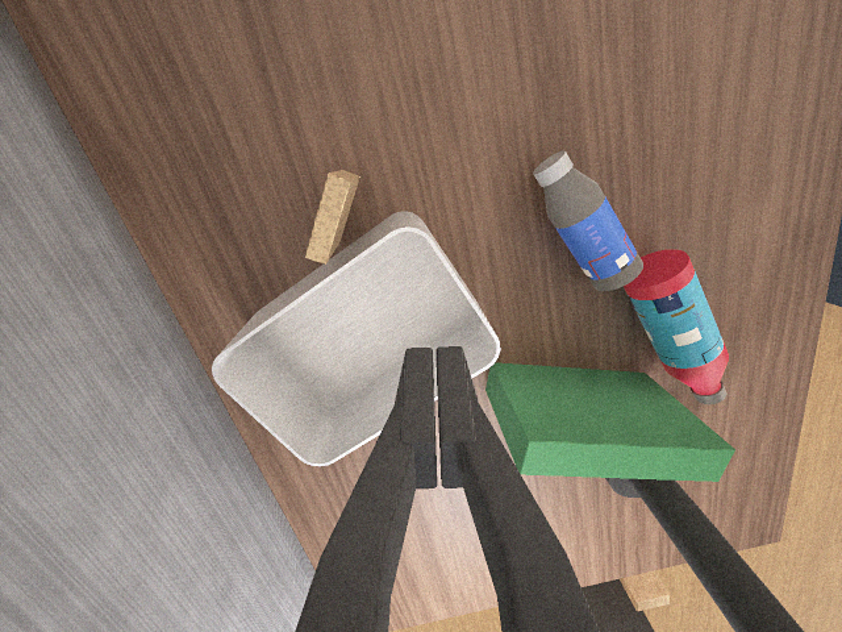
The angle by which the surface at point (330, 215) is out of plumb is 89°.
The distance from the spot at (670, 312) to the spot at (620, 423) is 11.2cm.
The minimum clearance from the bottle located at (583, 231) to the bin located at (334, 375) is 9.5cm.
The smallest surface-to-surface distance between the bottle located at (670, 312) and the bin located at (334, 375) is 13.8cm.
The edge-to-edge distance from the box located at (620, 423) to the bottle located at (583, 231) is 10.0cm.
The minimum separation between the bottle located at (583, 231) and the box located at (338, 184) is 15.0cm.
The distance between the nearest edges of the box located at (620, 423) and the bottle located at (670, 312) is 1.5cm.
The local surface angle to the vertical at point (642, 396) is 0°.
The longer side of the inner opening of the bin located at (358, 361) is 20.2cm.
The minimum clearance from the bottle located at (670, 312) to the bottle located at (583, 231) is 1.2cm.
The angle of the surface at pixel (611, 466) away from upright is 90°.
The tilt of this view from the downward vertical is 23°.
